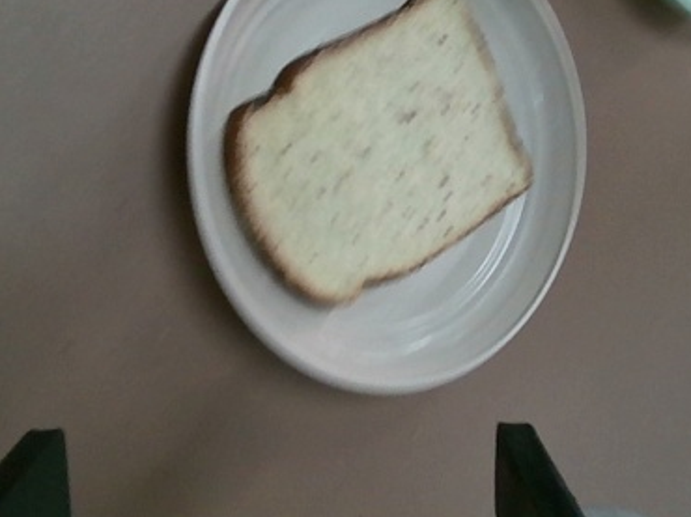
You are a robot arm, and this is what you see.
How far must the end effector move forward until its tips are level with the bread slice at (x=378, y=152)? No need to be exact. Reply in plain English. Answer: The forward distance from the fingertips along the tool axis to the bread slice at (x=378, y=152) is 14 centimeters.
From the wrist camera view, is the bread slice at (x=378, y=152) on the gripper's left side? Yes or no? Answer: no
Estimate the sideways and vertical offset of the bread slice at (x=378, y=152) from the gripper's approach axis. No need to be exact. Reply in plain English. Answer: In the end effector's frame, pointing the fingers straight at the bread slice at (x=378, y=152) calls for a shift of 3 centimeters to the right and 6 centimeters up.
